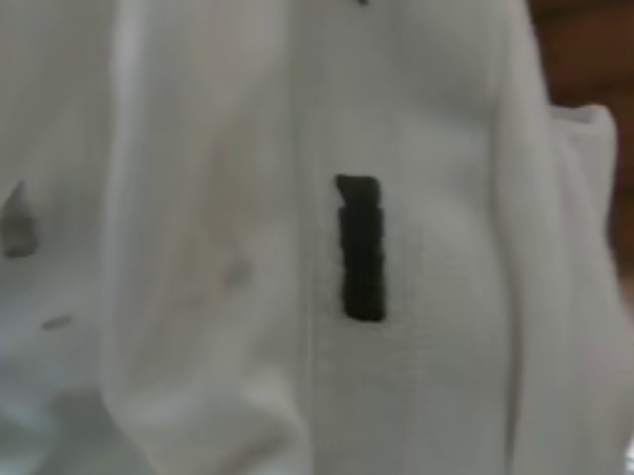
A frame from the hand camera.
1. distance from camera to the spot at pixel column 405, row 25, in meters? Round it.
About 0.09m.
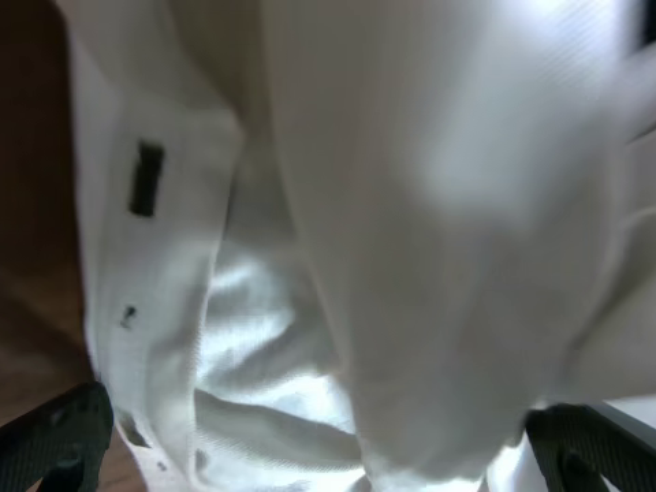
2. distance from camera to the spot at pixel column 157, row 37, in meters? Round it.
About 0.08m.
